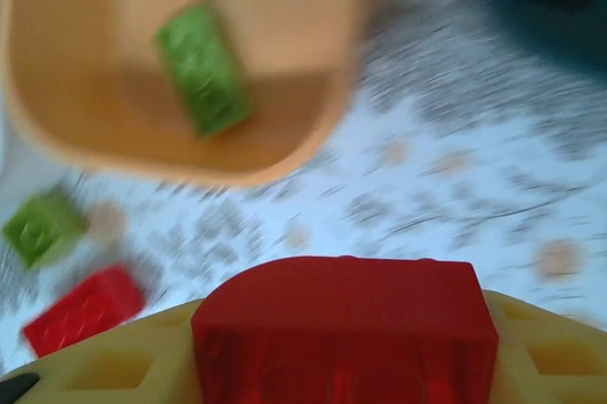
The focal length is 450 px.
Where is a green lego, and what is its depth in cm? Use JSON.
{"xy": [44, 230], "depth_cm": 25.5}
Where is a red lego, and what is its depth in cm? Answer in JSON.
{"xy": [108, 297], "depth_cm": 24.2}
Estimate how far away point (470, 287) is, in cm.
7.9
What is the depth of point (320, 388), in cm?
7.0
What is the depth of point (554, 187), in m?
0.214
